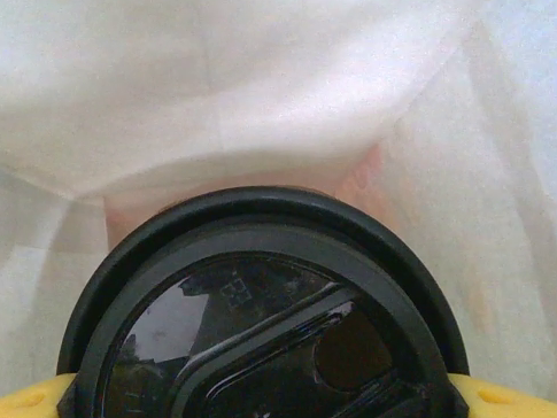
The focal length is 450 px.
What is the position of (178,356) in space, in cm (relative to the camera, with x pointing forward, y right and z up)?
(8.1, -1.9, -2.7)

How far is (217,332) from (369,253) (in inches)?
1.40

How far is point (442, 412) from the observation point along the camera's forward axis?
0.271ft

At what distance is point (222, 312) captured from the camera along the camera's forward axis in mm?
83

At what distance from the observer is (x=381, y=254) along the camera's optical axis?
0.095 meters

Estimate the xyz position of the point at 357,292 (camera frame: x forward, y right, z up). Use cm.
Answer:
(8.2, 1.4, -1.5)

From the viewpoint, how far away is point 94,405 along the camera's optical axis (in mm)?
78

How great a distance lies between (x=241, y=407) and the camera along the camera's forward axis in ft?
0.267

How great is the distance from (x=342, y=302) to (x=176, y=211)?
0.038 metres

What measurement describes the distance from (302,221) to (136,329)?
0.127ft

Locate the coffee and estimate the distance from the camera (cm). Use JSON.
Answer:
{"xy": [255, 302], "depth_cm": 8.3}

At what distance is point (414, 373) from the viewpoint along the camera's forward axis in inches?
3.18

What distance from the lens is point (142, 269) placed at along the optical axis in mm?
83

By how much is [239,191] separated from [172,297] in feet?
0.083

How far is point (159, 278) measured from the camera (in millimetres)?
80
